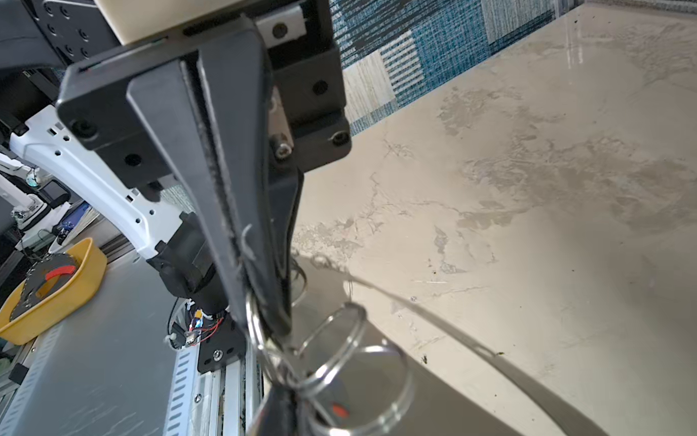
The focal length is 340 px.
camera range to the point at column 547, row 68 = 58cm
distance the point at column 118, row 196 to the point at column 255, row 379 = 26cm
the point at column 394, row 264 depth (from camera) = 45cm
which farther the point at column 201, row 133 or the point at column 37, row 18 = the point at column 37, row 18
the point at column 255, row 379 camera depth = 42cm
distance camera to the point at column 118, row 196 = 37cm
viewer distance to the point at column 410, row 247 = 45cm
